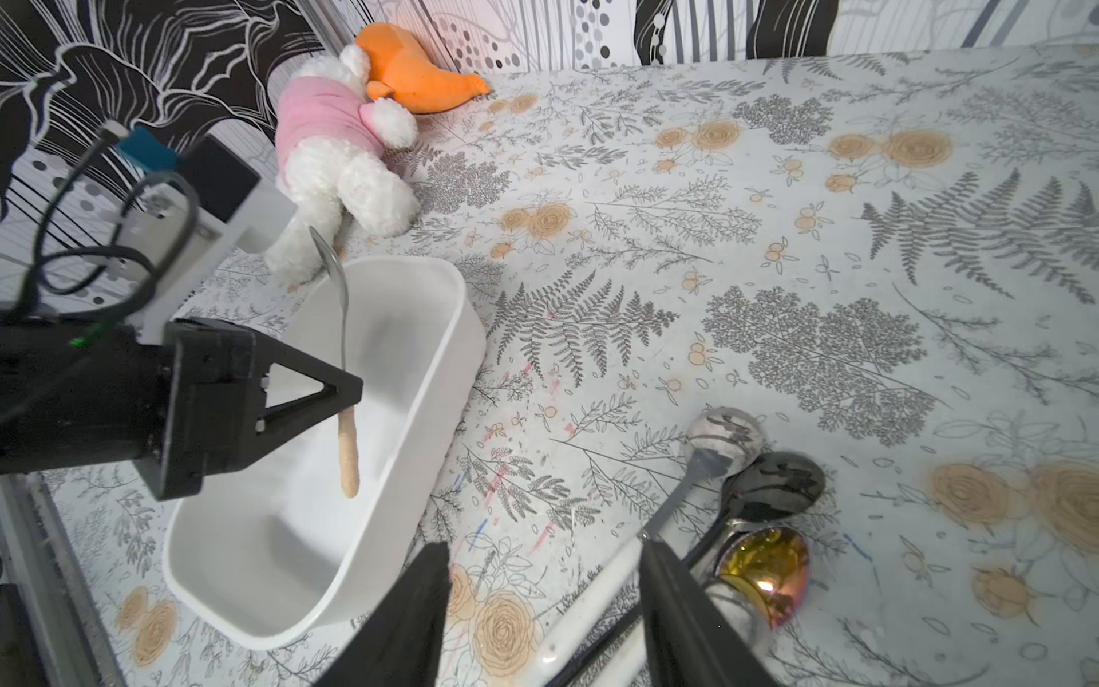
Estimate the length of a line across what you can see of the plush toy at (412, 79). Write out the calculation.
True size ≈ 15.6 cm
Opposite edges: (358, 45), (456, 106)
Size in the image = √((456 − 358)² + (106 − 45)²) = 115 px
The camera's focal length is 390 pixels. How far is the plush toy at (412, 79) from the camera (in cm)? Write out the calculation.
Depth = focal length × true size / size in the image = 390 × 15.6 / 115 = 52.9 cm
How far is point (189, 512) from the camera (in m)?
0.26
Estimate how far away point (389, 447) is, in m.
0.30
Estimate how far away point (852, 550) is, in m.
0.19
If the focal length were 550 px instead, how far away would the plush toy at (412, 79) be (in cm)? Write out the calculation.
Depth = focal length × true size / size in the image = 550 × 15.6 / 115 = 74.6 cm
